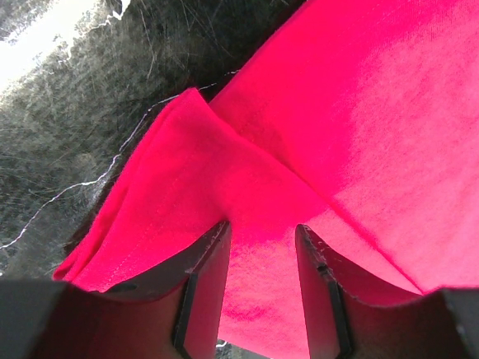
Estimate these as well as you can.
Query: Is the red cloth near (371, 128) to the gripper's left or to its right?
Result: right
Query: Robot, how far forward along the gripper's pointing direction is the red cloth from your fingertips? Use inches.
Result: 1.4 inches
